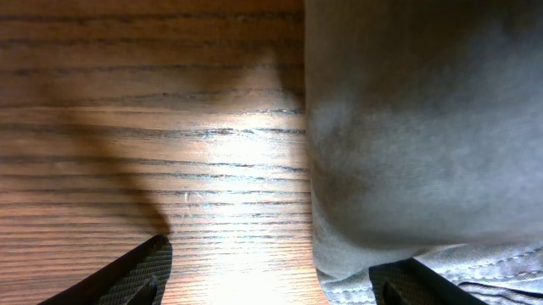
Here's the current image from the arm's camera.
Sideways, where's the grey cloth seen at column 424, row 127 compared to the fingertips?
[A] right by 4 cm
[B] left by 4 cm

[A]

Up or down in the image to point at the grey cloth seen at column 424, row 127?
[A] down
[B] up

[B]

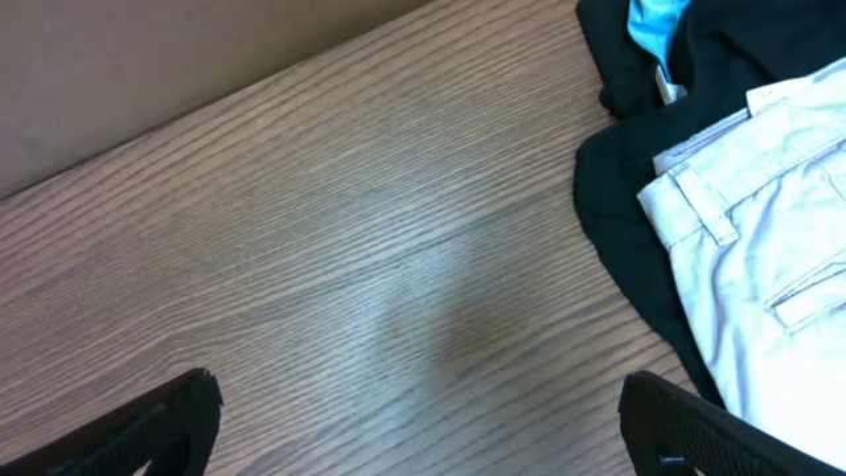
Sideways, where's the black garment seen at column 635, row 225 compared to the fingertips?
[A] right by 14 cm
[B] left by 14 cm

[A]

